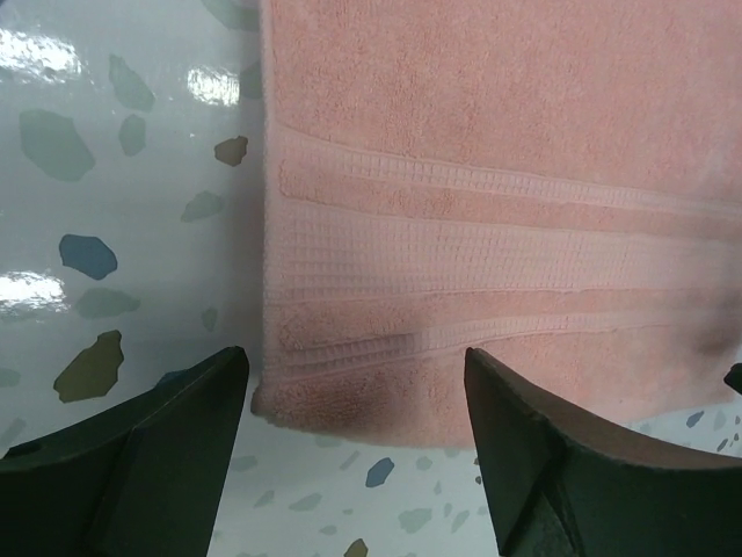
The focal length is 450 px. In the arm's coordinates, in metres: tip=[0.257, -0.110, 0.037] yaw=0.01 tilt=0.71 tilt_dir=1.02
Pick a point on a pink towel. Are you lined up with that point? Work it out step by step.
Pink towel: at (506, 176)
Spot straight below the gripper: (328, 332)
Gap right in the image ≈ 0.082 m
Gap up in the image ≈ 0.055 m
Image right, in the arm's axes = (cos(yaw), sin(yaw)) = (cos(0.01), sin(0.01)) = (1.000, 0.010)
Image up, in the arm's axes = (-sin(yaw), cos(yaw)) = (-0.010, 1.000)
Move = gap right * image right + gap up * image up = 0.082 * (1.000, 0.010) + 0.055 * (-0.010, 1.000) = (0.081, 0.056) m
Target = tip + move = (0.257, -0.110) + (0.081, 0.056) = (0.338, -0.054) m
Distance to move = sqrt(0.081^2 + 0.056^2) = 0.098 m
Lined up (within 0.02 m)? 0.098 >= 0.02, so no
